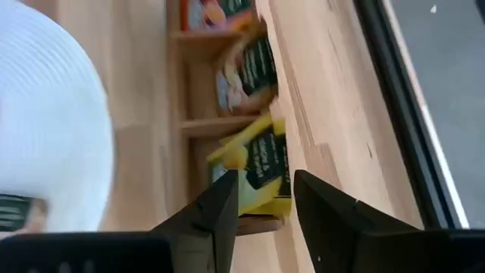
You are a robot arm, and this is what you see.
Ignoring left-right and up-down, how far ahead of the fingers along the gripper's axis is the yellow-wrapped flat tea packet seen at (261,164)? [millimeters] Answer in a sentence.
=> Moving straight along its axis, the tool tip reaches the level of the yellow-wrapped flat tea packet seen at (261,164) after 56 mm.
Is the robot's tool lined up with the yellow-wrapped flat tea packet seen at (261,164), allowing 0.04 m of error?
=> yes
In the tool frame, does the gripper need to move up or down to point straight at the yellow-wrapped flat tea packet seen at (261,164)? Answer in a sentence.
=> In the gripper frame, the vertical direction toward the yellow-wrapped flat tea packet seen at (261,164) is down.
